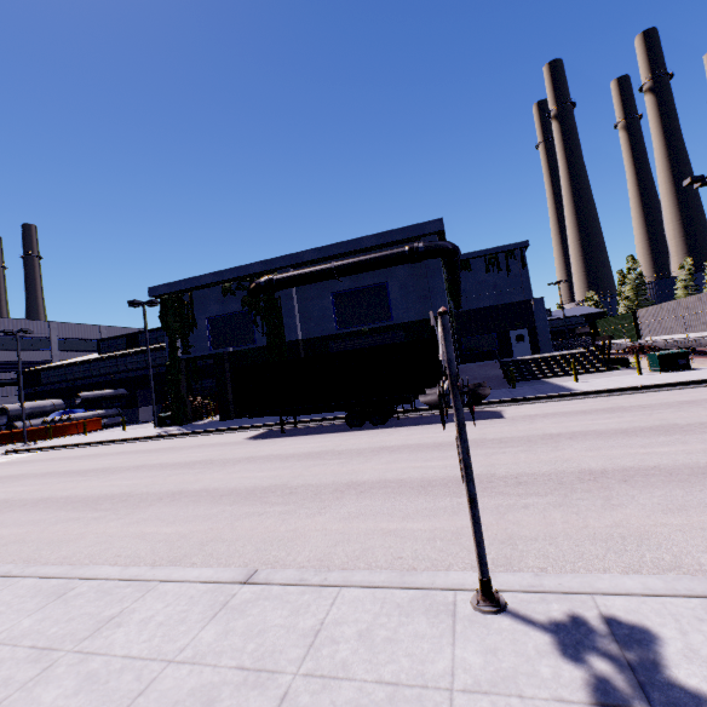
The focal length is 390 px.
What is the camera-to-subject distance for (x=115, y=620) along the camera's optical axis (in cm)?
438

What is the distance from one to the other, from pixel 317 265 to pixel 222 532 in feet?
69.8

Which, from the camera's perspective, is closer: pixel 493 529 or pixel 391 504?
pixel 493 529

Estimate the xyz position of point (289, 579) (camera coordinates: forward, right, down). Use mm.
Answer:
(4738, -768, 2703)

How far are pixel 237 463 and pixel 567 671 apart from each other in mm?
12047

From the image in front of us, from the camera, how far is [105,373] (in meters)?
43.0

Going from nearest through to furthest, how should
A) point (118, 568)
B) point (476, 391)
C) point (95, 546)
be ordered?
point (476, 391), point (118, 568), point (95, 546)

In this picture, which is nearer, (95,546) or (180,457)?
(95,546)

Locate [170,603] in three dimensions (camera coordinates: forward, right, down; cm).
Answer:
(459, -215, 291)

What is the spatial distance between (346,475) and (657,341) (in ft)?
104

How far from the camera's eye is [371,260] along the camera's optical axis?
2358cm

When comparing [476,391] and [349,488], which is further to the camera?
[349,488]

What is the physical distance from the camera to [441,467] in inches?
380

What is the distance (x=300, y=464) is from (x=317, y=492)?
3.17 metres

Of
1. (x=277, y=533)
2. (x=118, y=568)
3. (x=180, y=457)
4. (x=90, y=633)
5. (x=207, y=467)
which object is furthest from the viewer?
(x=180, y=457)

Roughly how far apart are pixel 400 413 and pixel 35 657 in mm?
17055

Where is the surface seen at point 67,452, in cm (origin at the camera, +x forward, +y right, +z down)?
(2394, -1783, 608)

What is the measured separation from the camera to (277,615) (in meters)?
4.10

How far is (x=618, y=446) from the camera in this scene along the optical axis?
31.2ft

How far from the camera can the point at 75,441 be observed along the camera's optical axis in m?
27.7

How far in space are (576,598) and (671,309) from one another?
32379 millimetres

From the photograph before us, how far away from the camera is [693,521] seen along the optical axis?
18.0 feet

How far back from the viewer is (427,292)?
24.4m
